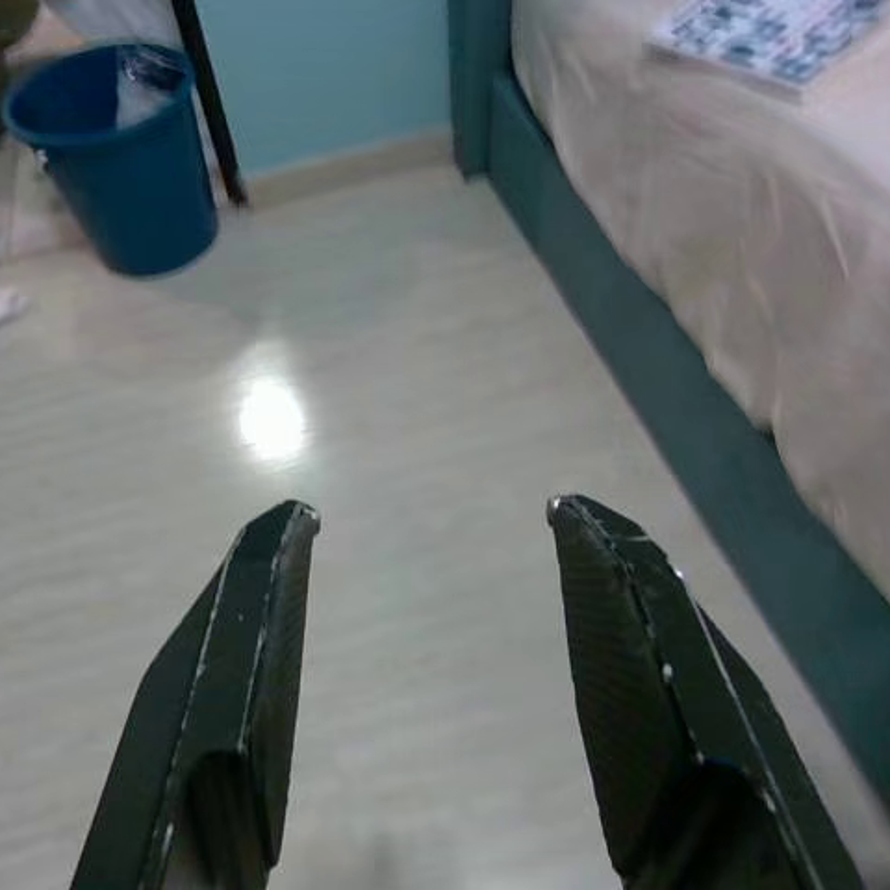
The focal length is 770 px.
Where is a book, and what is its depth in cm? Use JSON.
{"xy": [772, 41], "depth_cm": 66.8}
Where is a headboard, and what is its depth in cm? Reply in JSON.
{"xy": [479, 32], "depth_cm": 113.3}
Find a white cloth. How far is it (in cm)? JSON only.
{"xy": [796, 232], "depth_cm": 61.9}
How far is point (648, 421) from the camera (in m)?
0.972
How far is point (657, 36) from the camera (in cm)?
74.3
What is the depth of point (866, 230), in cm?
55.6
